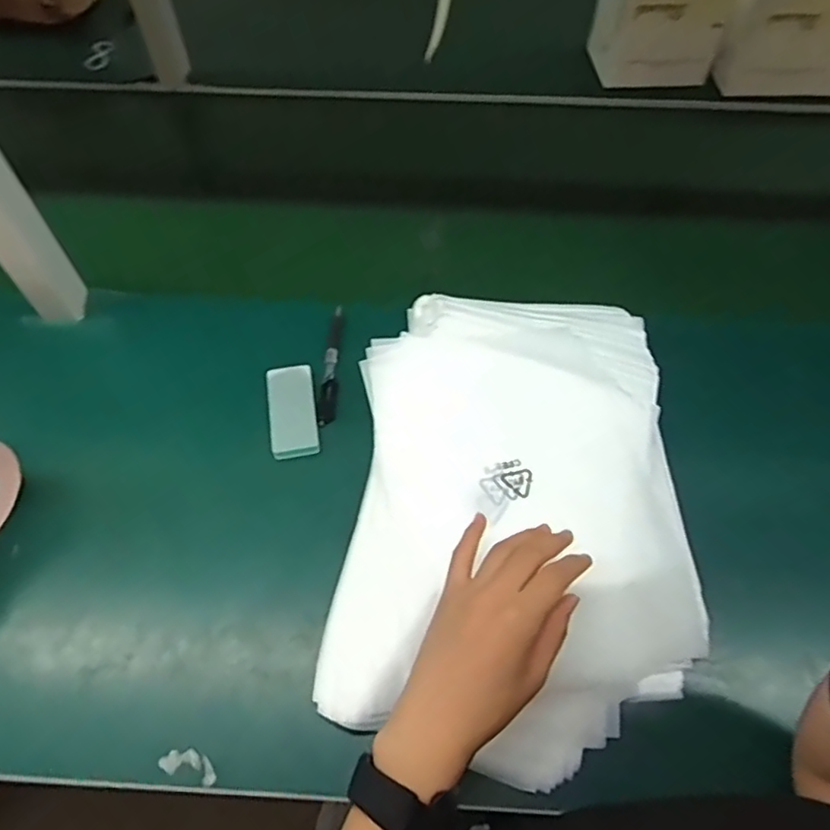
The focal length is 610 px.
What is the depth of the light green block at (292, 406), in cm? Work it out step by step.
Opposite edges: (286, 367), (295, 458)
True span parallel to the image plane ≈ 8.6 cm
Span in the image = sqrt((295 - 286)^2 + (458 - 367)^2) = 91 px
Depth = focal length * true span / span in the image = 610 * 8.6 / 91 = 57.6 cm
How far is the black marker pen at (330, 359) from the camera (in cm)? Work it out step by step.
Opposite edges: (336, 307), (324, 425)
True span parallel to the image plane ≈ 11.9 cm
Span in the image = sqrt((336 - 324)^2 + (425 - 307)^2) = 119 px
Depth = focal length * true span / span in the image = 610 * 11.9 / 119 = 61.0 cm
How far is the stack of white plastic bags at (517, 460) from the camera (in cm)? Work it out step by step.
Opposite edges: (514, 303), (514, 789)
True span parallel to the image plane ≈ 39.8 cm
Span in the image = 789 - 303 = 486 px
Depth = focal length * true span / span in the image = 610 * 39.8 / 486 = 50.0 cm
